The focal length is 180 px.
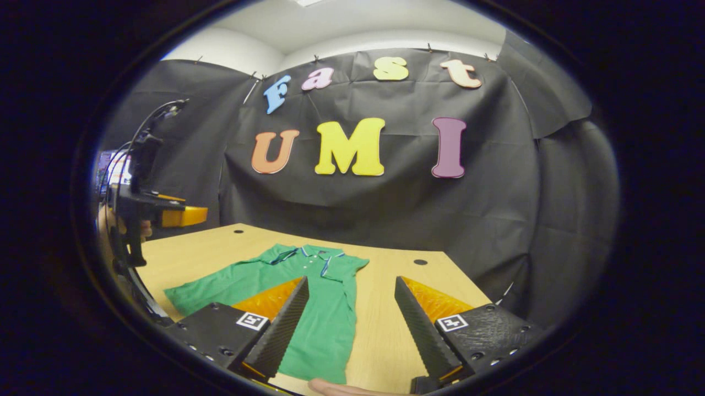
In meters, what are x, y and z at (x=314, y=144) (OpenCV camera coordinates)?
(-0.206, -0.340, 0.842)

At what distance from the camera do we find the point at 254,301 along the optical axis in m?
0.09

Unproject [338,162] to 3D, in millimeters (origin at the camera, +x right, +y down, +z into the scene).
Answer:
(-77, -217, 804)

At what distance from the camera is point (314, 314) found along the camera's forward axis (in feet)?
0.98

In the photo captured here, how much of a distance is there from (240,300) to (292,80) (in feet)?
4.61

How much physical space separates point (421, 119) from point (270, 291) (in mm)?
846

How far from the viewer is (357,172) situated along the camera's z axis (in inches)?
30.66

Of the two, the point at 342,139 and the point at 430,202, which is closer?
the point at 430,202

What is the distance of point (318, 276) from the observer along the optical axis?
462 mm

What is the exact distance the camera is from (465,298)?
1.080 feet

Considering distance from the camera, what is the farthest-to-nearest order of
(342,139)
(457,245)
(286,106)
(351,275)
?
(286,106) → (342,139) → (457,245) → (351,275)

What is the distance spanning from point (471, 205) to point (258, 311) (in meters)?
0.80

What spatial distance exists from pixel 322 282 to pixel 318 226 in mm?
450

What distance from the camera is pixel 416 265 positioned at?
0.56m

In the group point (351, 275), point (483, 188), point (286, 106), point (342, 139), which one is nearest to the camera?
point (351, 275)

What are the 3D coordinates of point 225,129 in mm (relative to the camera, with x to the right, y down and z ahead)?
(-921, -595, 883)

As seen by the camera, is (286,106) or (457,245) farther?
(286,106)

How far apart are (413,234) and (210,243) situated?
0.90 m

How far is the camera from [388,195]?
752 millimetres

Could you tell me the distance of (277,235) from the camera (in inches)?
30.95

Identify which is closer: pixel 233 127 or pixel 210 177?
pixel 210 177

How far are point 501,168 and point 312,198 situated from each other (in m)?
0.92

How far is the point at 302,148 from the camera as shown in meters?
0.86
